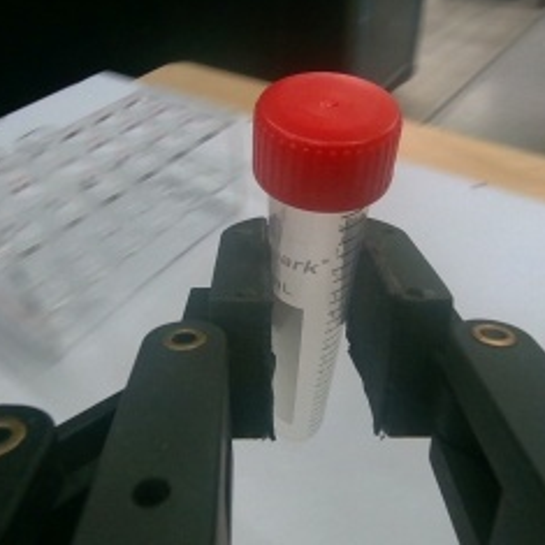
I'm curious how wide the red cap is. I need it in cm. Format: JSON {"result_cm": 1.9}
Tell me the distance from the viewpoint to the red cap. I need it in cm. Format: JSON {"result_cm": 6.7}
